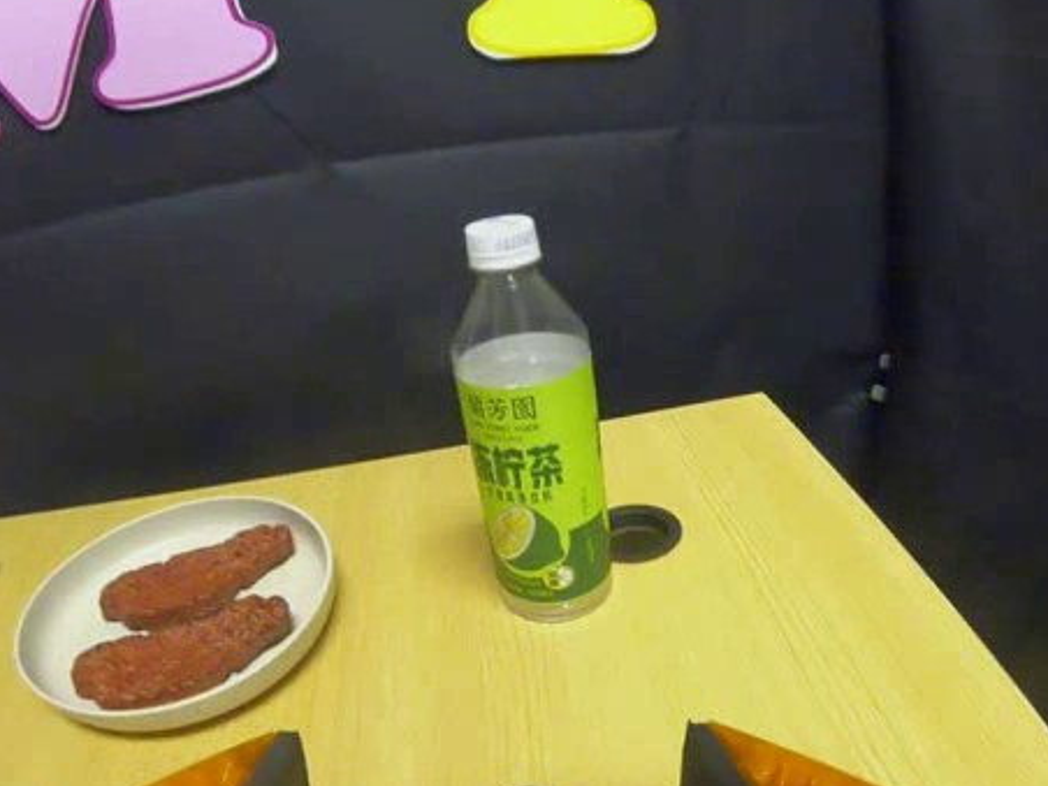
Question: Look at the green-labelled bottle: is the plate @ (66,622) to its left or its right in the photo?
(A) left
(B) right
Answer: A

Question: Is the green-labelled bottle narrow enough to grasp if the fingers open to 10 centimetres?
(A) Yes
(B) No
Answer: A

Question: If someone slid the green-labelled bottle over to the plate @ (66,622), would it travel up or down in the frame?
(A) up
(B) down
Answer: B

